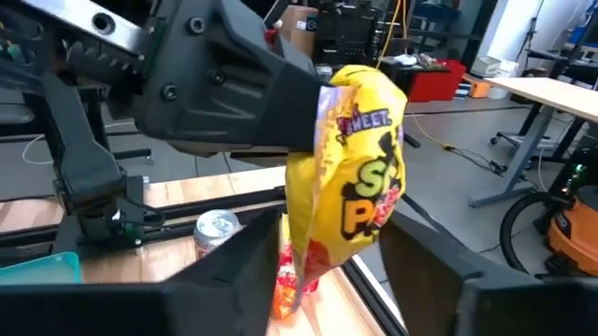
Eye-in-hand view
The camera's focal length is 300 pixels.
Operator: What's the distance from the claw tips to the yellow candy packet near (360,160)?
Robot: 0.034m.
